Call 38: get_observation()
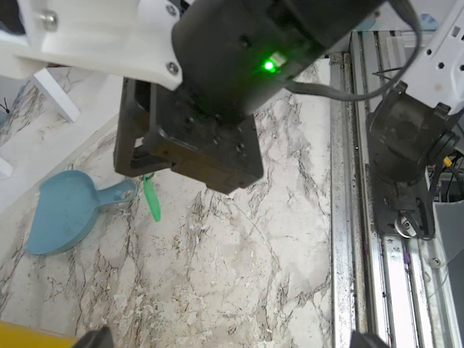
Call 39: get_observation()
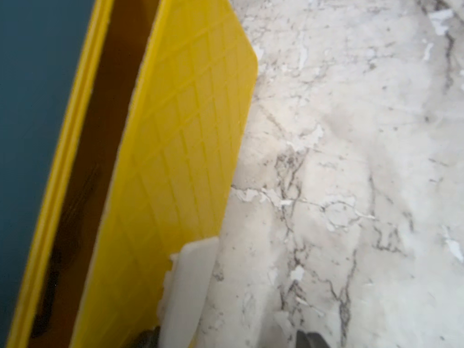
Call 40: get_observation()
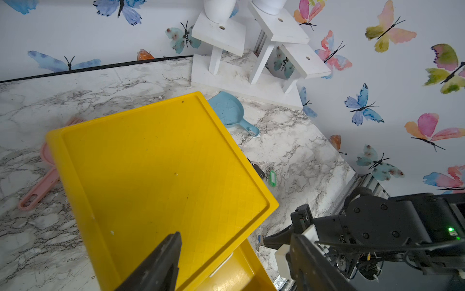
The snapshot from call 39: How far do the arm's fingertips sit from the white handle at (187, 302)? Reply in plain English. The distance separating the white handle at (187, 302) from the fingertips is 1.8 centimetres.
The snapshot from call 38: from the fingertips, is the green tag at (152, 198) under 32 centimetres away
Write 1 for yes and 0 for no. 0
